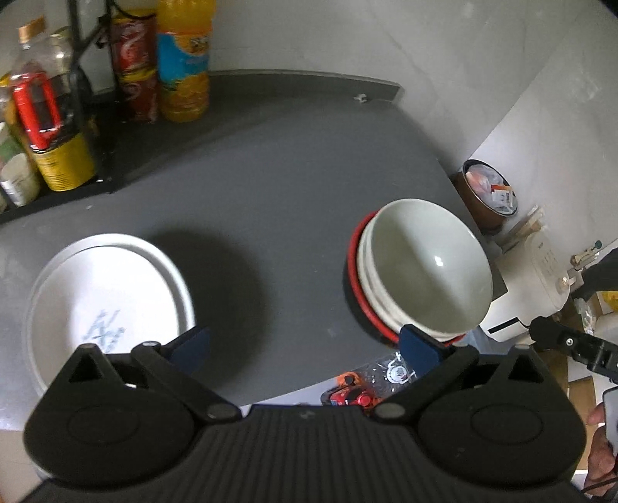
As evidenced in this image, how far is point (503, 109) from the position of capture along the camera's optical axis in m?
0.722

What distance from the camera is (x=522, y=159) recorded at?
753 mm

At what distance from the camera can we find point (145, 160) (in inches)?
14.11

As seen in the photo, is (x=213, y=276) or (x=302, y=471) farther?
(x=213, y=276)

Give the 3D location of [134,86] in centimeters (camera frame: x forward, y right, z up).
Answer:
(31.9, -25.5, 25.6)

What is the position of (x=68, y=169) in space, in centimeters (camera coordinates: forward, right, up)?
(25.6, -29.3, 11.0)

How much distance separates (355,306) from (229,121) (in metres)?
0.351

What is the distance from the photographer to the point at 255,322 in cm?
30.1

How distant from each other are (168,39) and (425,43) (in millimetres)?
513

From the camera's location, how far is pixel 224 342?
28.4 centimetres

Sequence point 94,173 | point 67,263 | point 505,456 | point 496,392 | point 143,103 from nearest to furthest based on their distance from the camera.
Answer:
point 505,456 → point 496,392 → point 67,263 → point 94,173 → point 143,103

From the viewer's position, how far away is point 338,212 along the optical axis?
39.5 cm

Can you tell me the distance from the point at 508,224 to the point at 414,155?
1.820ft

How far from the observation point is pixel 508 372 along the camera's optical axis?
0.068 meters

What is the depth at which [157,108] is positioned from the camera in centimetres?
38.3

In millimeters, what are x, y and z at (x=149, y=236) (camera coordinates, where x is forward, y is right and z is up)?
(312, -188, 26)

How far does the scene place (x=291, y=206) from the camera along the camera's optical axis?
0.380 m

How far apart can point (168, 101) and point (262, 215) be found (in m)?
0.242

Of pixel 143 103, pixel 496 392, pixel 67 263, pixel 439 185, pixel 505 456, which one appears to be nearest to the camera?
pixel 505 456

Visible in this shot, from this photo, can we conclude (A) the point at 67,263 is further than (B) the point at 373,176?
No

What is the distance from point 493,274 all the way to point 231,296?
1.393 ft

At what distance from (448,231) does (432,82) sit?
1.676 feet

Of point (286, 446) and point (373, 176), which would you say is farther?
point (373, 176)
